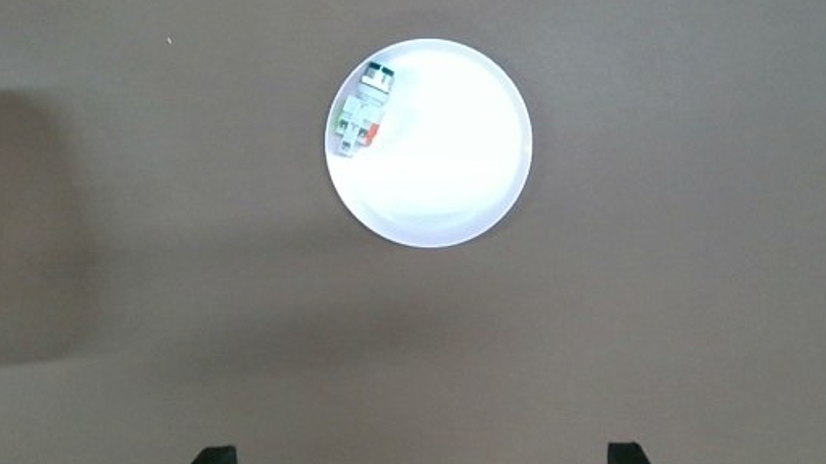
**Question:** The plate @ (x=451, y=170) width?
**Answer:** 18.6 cm, roughly.

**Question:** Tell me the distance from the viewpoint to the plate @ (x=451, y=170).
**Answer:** Roughly 57.6 cm.

